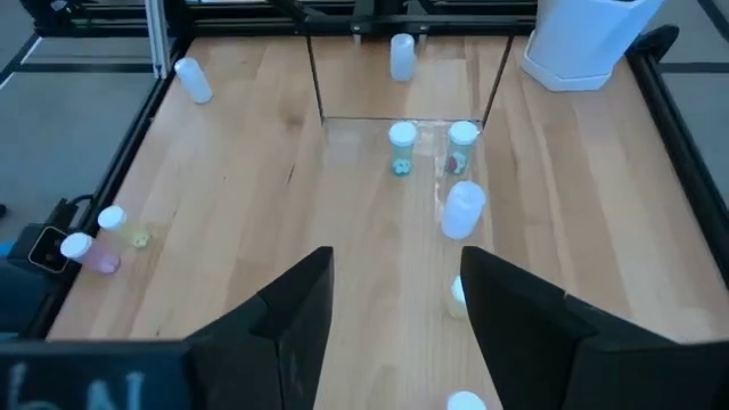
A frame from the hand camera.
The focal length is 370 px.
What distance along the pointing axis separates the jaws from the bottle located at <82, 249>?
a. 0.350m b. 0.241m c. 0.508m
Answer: b. 0.241m
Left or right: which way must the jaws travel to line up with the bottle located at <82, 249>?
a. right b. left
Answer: b. left
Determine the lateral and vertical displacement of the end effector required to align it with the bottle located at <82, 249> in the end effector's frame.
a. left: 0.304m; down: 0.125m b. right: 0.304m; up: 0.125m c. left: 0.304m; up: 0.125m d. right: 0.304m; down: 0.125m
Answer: a. left: 0.304m; down: 0.125m
